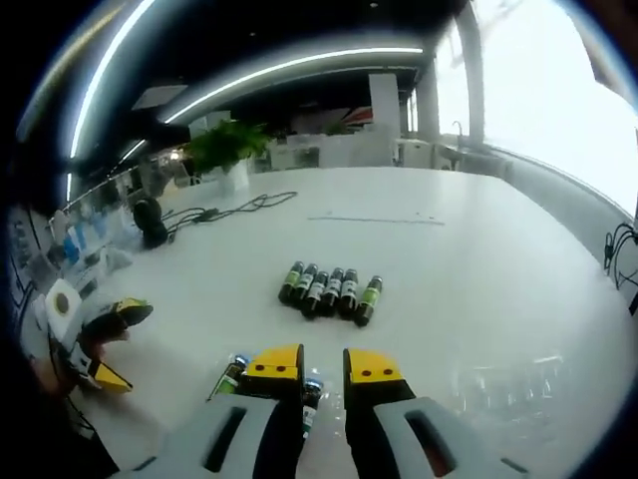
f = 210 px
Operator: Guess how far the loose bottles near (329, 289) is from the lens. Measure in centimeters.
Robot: Approximately 24.1 cm.
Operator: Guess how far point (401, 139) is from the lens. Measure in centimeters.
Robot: Approximately 264.8 cm.
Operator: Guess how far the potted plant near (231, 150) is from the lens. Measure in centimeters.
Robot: Approximately 68.2 cm.
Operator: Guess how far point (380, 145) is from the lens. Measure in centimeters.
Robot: Approximately 114.6 cm.
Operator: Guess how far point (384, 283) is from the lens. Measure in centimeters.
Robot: Approximately 26.5 cm.
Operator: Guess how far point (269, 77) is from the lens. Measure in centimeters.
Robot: Approximately 324.0 cm.
